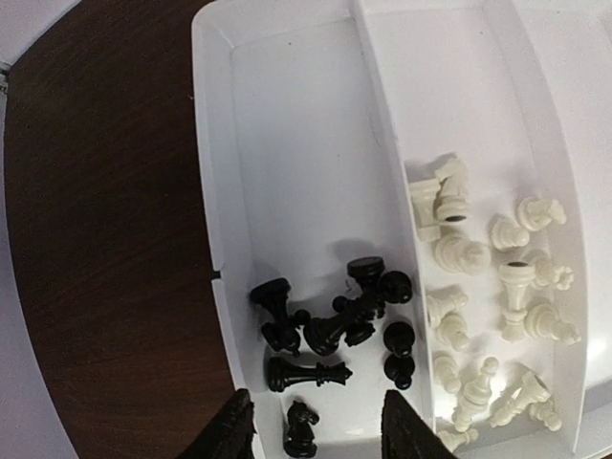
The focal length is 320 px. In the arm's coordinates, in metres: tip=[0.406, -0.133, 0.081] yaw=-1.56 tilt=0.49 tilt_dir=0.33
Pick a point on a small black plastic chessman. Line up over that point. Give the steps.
Small black plastic chessman: pixel (283, 373)
Where the gripper would land: (339, 349)
Offset right in the image ≈ -0.026 m
Offset up in the image ≈ -0.011 m
Image right, in the arm's axes = (cos(yaw), sin(yaw)) = (cos(-1.56), sin(-1.56)) = (0.011, -1.000)
Image up, in the arm's axes = (-sin(yaw), cos(yaw)) = (1.000, 0.011)
Move = offset right * image right + offset up * image up = -0.026 * (0.011, -1.000) + (-0.011) * (1.000, 0.011) = (-0.011, 0.026) m
Target = tip + move = (0.406, -0.133) + (-0.011, 0.026) = (0.395, -0.107) m
Length of the move = sqrt((-0.011)^2 + 0.026^2) = 0.028 m
Already lined up (within 0.02 m)? 0.028 >= 0.02, so no
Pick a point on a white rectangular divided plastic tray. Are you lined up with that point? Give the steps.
White rectangular divided plastic tray: pixel (330, 100)
Where the gripper would land: (339, 349)
Offset right in the image ≈ -0.004 m
Offset up in the image ≈ 0.127 m
Image right, in the arm's axes = (cos(yaw), sin(yaw)) = (cos(-1.56), sin(-1.56)) = (0.011, -1.000)
Image up, in the arm's axes = (-sin(yaw), cos(yaw)) = (1.000, 0.011)
Move = offset right * image right + offset up * image up = -0.004 * (0.011, -1.000) + 0.127 * (1.000, 0.011) = (0.127, 0.005) m
Target = tip + move = (0.406, -0.133) + (0.127, 0.005) = (0.533, -0.128) m
Length of the move = sqrt(0.127^2 + 0.005^2) = 0.127 m
Lined up (within 0.02 m)? 0.127 >= 0.02, so no
